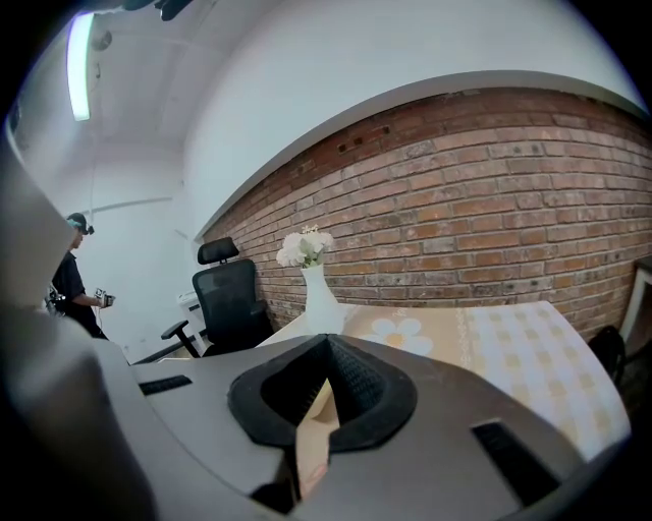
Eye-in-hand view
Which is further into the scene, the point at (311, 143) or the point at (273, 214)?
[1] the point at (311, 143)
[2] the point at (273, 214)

2

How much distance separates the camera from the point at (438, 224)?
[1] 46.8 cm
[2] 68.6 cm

1

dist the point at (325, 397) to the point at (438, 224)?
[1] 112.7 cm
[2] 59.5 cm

2

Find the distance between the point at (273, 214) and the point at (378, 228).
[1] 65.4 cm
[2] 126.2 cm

1

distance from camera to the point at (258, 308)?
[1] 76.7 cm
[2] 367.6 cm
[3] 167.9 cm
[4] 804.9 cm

1

